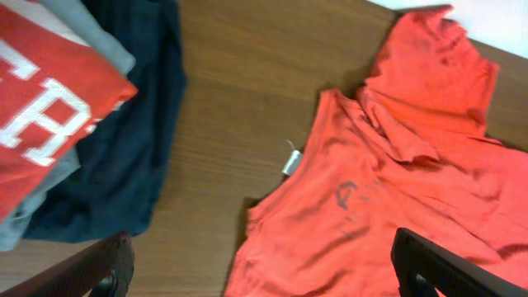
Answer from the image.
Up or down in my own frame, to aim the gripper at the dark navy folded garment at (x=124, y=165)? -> down
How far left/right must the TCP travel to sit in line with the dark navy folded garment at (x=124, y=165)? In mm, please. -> left 132
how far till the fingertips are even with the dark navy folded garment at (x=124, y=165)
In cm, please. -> 14.6
